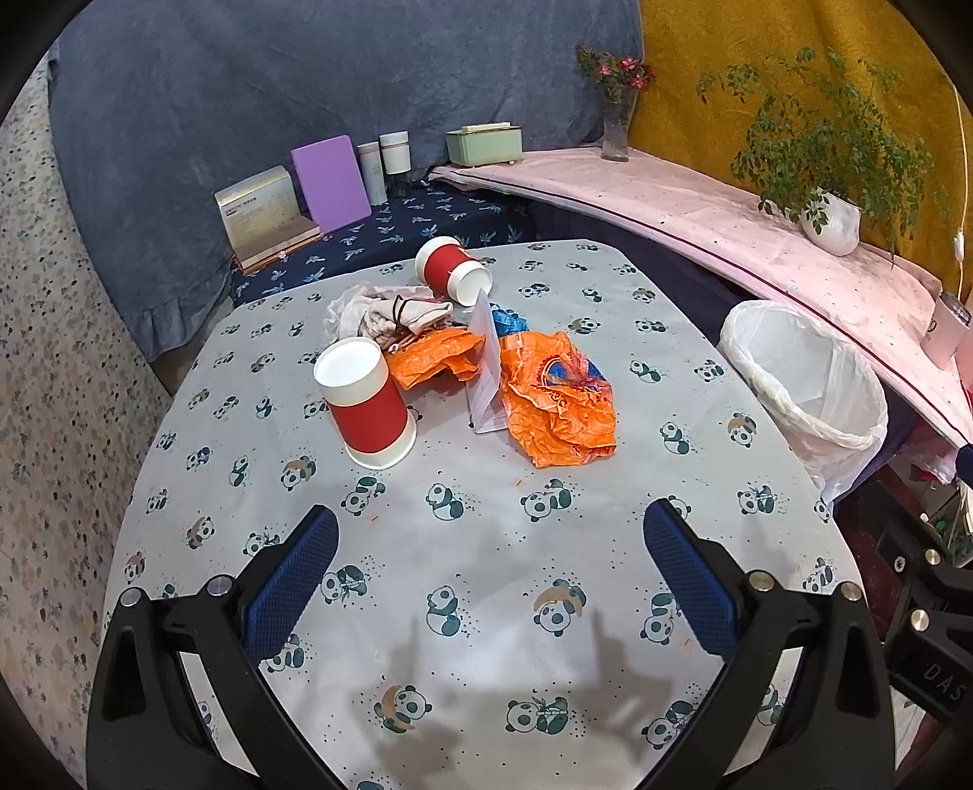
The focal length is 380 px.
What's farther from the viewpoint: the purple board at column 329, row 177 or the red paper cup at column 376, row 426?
purple board
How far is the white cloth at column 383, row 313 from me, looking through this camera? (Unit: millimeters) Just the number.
331
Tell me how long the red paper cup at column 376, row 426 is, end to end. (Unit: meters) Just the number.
0.104
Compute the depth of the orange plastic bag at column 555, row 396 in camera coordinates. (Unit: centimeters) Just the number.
27.1
